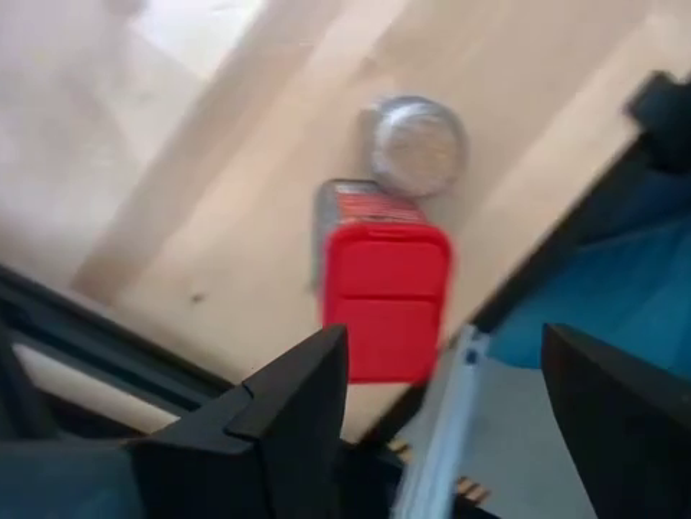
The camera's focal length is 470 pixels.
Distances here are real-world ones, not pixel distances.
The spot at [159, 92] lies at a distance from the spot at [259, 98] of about 4.3 centimetres.
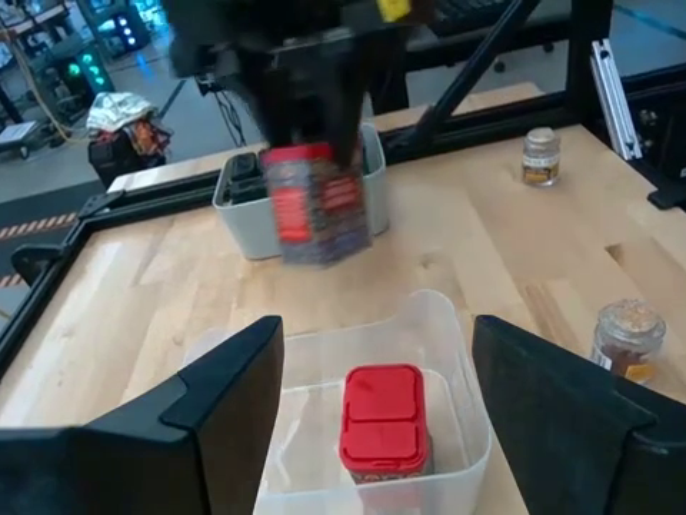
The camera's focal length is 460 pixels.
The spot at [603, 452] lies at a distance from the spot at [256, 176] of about 51.8 centimetres.
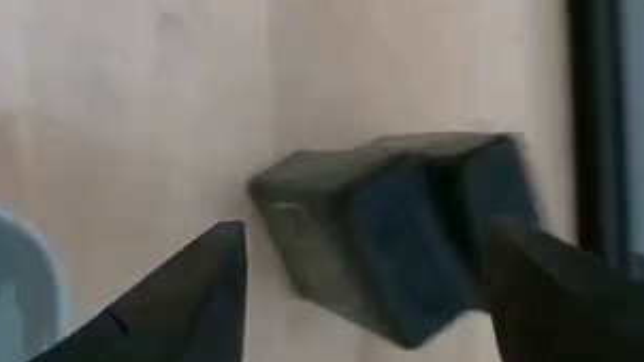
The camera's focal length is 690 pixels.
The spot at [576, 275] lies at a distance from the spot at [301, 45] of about 21.7 centimetres.
